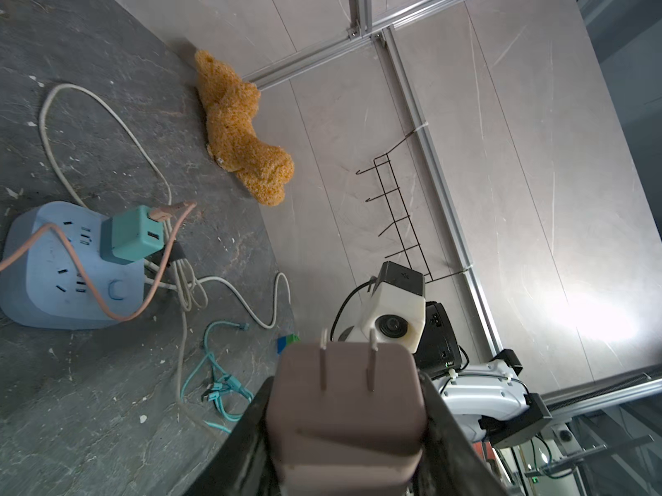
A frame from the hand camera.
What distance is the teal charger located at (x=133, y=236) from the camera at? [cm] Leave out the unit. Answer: 26.5
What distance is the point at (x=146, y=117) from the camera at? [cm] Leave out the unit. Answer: 43.7
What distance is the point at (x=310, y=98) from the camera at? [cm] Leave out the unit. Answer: 76.3
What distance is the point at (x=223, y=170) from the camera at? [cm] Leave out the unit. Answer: 62.2
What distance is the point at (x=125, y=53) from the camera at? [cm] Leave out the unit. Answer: 43.5
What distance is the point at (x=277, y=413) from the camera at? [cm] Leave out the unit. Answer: 7.2
